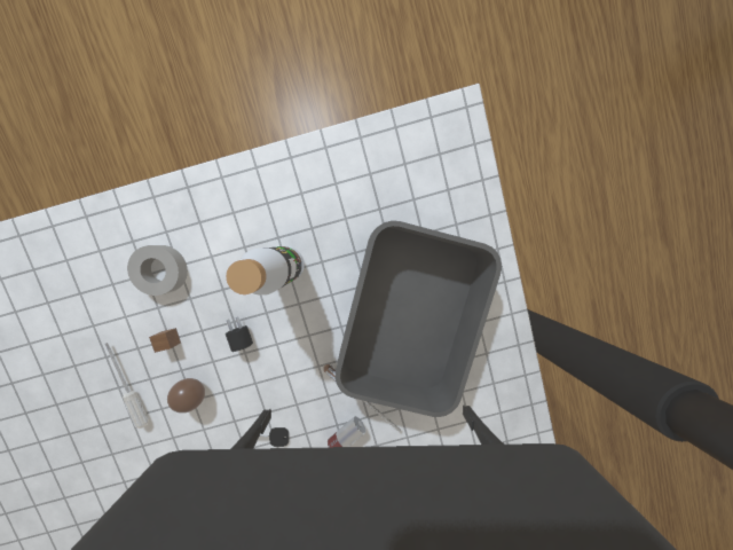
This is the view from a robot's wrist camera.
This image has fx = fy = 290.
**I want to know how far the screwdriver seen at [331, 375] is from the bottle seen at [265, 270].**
approximately 7.7 inches

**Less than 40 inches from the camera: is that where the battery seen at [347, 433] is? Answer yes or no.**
yes

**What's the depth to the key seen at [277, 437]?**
approximately 16.0 inches

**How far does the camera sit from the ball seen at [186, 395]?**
approximately 14.2 inches

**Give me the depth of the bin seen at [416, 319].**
approximately 15.3 inches

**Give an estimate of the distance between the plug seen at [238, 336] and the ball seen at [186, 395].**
approximately 3.9 inches

